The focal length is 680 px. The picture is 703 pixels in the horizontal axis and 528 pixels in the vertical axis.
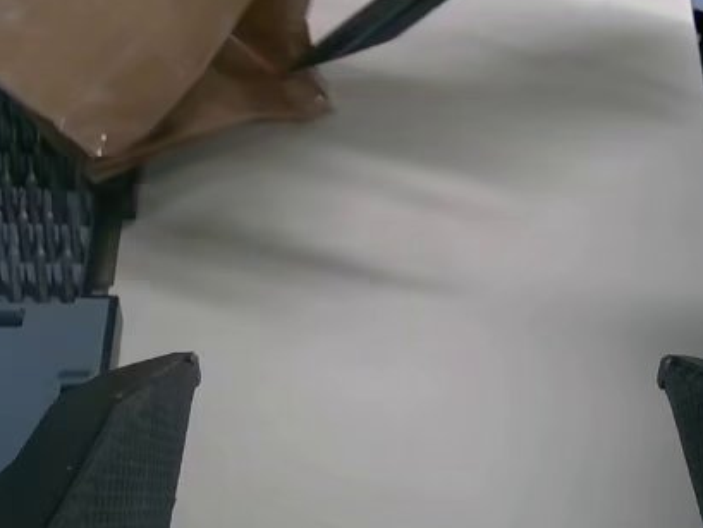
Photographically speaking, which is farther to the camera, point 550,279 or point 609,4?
point 609,4

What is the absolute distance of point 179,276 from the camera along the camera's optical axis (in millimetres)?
250

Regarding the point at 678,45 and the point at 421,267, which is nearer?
the point at 421,267

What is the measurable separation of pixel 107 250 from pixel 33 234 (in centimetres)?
2.5

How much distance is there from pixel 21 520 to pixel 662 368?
0.087 metres

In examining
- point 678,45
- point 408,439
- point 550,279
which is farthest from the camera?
point 678,45

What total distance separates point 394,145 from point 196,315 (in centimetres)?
12.2

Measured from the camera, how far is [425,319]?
0.827ft

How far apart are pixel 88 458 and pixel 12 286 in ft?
0.591

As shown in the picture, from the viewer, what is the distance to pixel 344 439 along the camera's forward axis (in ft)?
0.714

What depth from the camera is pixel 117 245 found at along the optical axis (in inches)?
9.83

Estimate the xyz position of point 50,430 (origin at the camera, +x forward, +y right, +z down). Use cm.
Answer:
(7.2, -3.2, 1.8)

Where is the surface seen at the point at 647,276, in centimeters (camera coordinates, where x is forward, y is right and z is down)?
(28.2, 12.4, 0.5)

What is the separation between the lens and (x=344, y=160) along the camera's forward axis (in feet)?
0.974

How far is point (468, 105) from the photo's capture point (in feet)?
1.092

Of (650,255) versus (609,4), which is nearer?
(650,255)

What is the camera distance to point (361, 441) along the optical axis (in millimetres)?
218

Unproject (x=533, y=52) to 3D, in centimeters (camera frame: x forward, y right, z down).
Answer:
(37.0, 9.8, -11.3)

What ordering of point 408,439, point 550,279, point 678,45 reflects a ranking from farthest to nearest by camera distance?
point 678,45, point 550,279, point 408,439

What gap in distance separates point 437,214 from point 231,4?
0.112 m

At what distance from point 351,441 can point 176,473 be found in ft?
0.438

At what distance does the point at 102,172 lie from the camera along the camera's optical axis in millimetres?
257

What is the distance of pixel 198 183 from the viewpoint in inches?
10.90
